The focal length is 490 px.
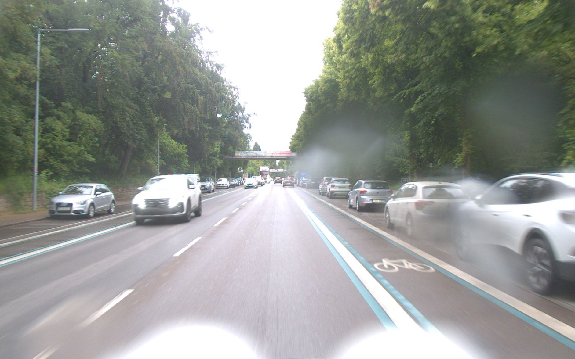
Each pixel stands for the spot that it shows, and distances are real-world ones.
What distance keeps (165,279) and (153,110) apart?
104ft

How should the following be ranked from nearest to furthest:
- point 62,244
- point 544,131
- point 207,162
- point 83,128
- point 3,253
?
1. point 3,253
2. point 62,244
3. point 544,131
4. point 83,128
5. point 207,162

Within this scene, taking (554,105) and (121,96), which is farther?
(121,96)

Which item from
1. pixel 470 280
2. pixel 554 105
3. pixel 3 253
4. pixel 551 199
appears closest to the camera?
pixel 551 199

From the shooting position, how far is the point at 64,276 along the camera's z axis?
7.87m

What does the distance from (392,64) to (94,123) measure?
17.8 meters

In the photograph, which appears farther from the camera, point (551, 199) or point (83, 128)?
point (83, 128)

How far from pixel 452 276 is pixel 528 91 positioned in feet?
73.5

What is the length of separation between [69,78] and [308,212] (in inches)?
698

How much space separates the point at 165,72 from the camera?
34.6m

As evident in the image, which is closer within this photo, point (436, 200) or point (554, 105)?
point (436, 200)

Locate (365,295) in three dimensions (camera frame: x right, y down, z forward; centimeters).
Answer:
(102, 144, 643)

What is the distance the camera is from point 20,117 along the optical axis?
22755mm

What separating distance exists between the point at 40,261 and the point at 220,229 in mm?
5425

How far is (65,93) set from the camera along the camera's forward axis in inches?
1221

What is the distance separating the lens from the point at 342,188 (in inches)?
1428

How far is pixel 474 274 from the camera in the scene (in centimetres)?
785

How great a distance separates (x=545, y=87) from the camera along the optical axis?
2165cm

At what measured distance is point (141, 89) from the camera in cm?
3899

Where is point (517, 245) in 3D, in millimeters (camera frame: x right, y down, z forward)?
(3488, 959, 7448)

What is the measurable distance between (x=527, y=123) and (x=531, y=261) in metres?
23.3

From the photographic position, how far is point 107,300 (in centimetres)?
622

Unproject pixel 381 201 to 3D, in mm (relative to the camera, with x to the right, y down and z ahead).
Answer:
(4327, 949, 22544)
